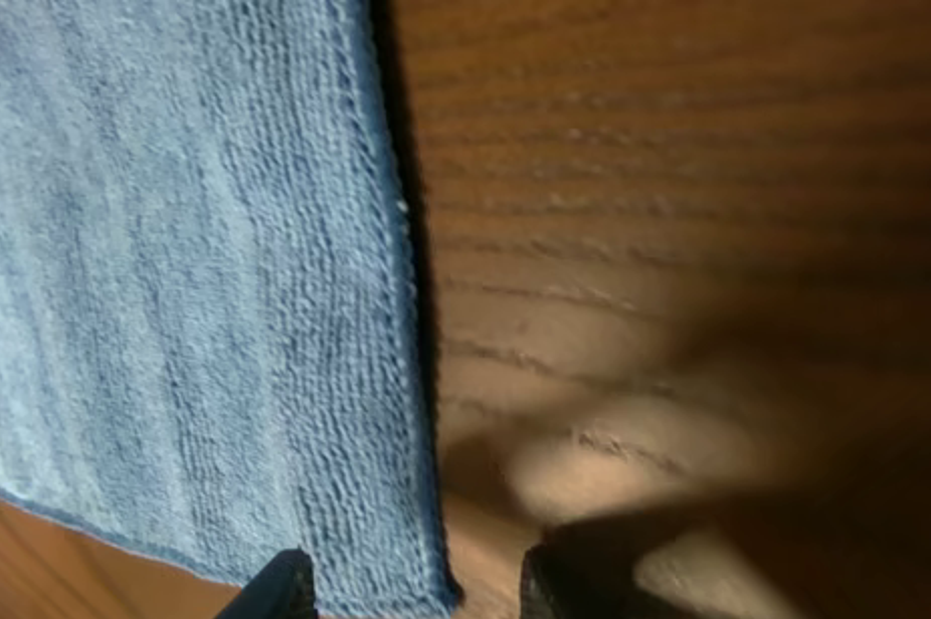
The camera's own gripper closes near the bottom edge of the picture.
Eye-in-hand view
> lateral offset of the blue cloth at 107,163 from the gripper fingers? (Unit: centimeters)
left: 6.5 cm
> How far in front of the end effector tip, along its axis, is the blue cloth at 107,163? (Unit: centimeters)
about 7.0 cm
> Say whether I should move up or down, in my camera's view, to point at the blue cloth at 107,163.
up
